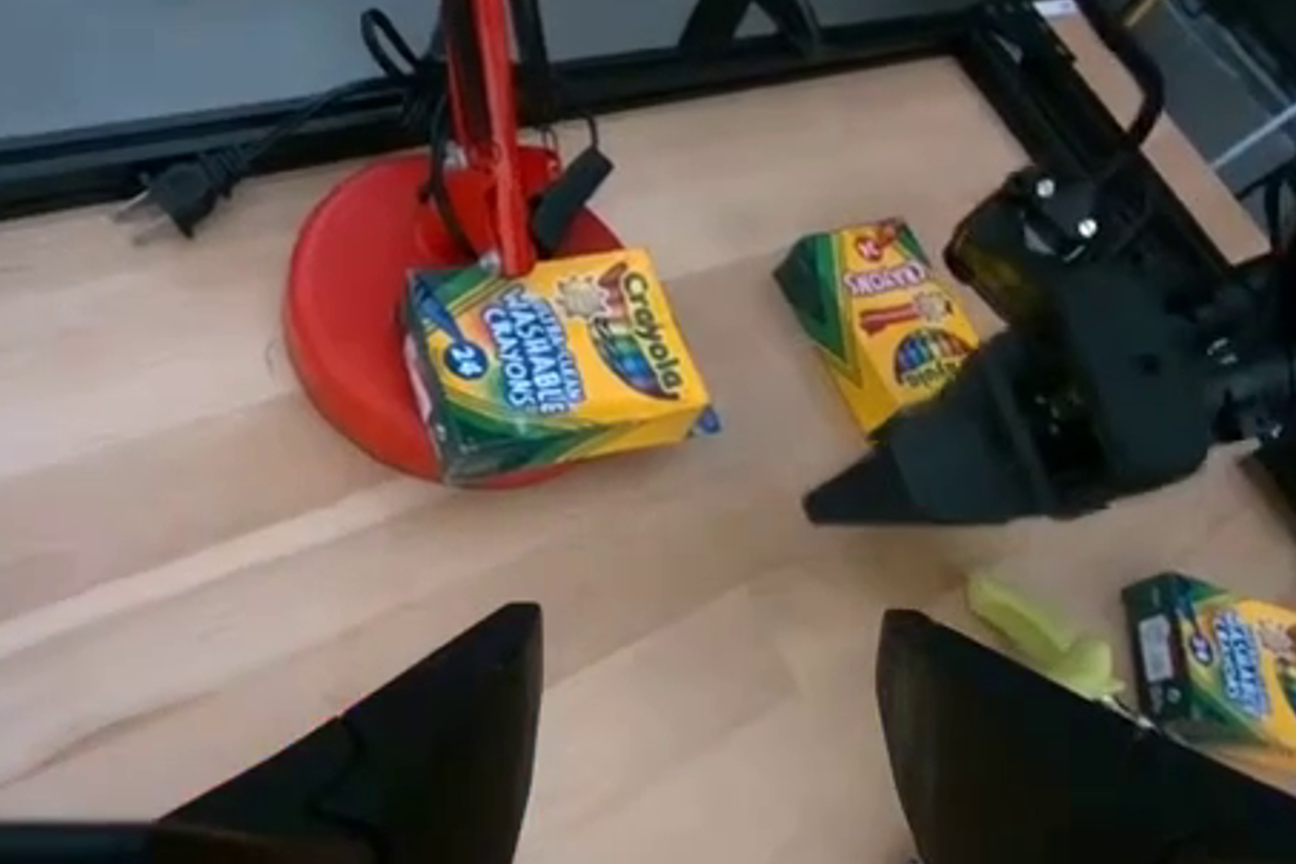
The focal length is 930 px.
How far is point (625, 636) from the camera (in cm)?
35.5
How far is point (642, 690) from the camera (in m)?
0.349
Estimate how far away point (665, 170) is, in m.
0.471
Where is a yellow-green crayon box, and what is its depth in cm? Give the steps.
Position in the image: (550, 364)
Edge pixels: (412, 382), (679, 332)
Span in the image = √((679 - 412)² + (382 - 332)²) = 272 px
True span ≈ 10.2 cm
Depth = focal length · true span / span in the image = 930 · 10.2 / 272 = 34.9 cm
